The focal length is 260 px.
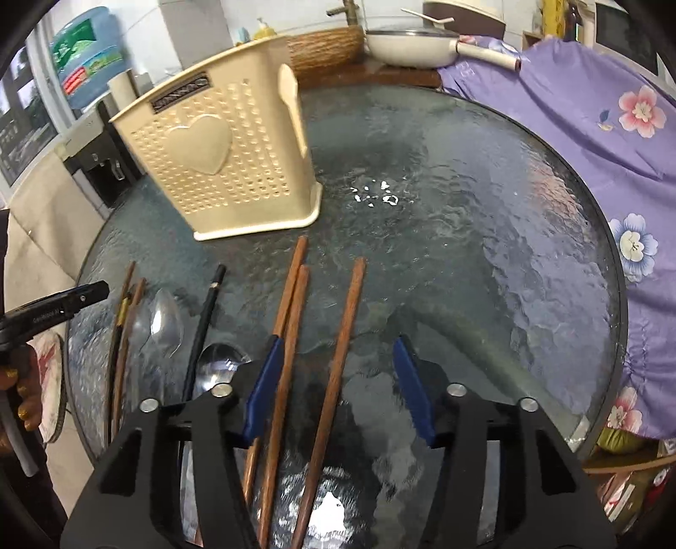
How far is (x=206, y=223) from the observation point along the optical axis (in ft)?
0.746

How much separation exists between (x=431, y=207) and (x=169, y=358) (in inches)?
10.08

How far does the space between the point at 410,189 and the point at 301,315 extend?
15.5 centimetres

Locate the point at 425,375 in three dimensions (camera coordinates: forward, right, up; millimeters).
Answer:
(86, 32, -37)

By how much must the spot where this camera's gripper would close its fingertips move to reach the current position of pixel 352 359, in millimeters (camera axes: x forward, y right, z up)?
(23, 8, -16)

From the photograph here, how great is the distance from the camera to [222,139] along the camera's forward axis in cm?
15.3

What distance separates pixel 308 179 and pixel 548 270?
0.216m

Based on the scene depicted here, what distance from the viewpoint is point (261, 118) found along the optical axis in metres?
0.142

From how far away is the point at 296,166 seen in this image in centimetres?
18.5

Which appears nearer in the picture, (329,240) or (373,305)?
(373,305)

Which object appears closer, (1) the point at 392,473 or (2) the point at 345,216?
(1) the point at 392,473

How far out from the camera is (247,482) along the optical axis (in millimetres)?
111

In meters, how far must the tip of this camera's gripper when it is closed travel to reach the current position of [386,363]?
0.038

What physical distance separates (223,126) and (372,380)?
18.9 centimetres

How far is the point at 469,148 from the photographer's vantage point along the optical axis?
10.55 inches

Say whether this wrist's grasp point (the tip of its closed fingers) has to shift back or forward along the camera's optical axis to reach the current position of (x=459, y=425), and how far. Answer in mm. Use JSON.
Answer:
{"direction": "back", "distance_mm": 70}

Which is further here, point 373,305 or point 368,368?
point 373,305

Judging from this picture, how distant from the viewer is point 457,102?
369 mm

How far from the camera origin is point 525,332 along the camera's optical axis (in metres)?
0.139

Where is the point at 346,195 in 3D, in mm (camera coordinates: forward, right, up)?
(241, 8, 74)

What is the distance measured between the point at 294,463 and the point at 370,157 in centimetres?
29.5

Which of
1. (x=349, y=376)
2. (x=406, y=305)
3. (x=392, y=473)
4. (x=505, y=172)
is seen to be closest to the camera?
(x=392, y=473)

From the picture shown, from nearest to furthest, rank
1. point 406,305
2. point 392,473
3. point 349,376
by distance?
point 392,473, point 349,376, point 406,305

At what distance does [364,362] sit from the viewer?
0.493 ft

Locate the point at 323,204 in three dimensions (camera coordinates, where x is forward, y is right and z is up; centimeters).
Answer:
(23.9, -1.4, 6.5)

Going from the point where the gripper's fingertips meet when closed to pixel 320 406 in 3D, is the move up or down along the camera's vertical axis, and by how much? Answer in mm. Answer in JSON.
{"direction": "down", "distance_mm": 41}

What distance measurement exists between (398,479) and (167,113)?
0.891ft
